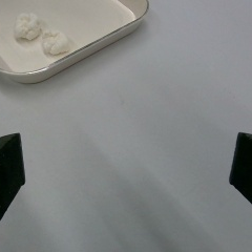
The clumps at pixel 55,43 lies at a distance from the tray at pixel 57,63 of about 0.03m.
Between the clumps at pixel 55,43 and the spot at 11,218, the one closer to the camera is the spot at 11,218.
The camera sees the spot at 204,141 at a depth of 0.17m.
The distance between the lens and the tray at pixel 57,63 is 0.16m.
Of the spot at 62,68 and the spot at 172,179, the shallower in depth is the spot at 172,179.
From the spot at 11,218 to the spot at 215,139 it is 0.14m.
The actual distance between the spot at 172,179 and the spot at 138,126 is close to 0.04m.
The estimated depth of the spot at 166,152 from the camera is 0.16m.
